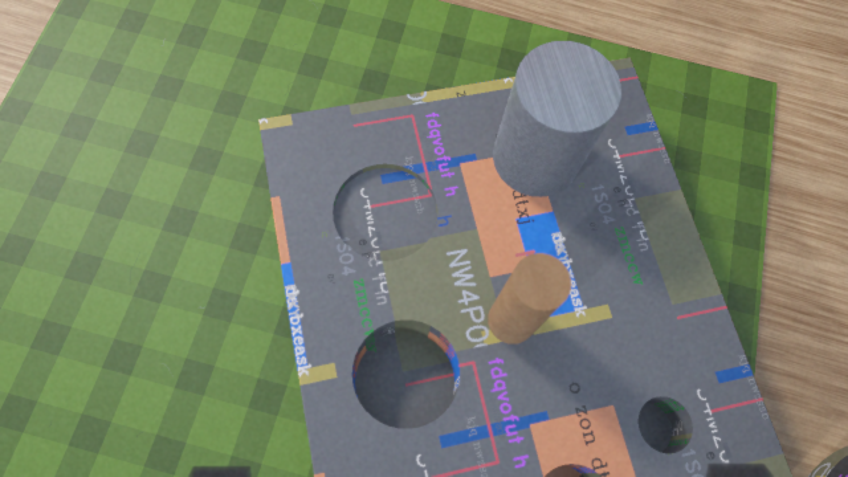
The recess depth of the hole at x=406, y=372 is 2 cm.
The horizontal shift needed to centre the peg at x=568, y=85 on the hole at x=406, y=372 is 9 cm.
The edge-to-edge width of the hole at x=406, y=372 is 4 cm.
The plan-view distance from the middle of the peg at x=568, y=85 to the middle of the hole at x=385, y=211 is 6 cm.
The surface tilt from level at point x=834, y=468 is 89°.
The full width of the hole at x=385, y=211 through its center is 4 cm.
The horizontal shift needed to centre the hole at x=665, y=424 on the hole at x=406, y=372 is 9 cm.
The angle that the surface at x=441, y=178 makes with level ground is 0°.
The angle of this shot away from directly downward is 20°.
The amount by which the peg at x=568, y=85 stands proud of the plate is 5 cm.
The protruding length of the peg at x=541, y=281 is 5 cm.
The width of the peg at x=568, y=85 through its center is 3 cm.
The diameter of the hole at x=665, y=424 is 2 cm.
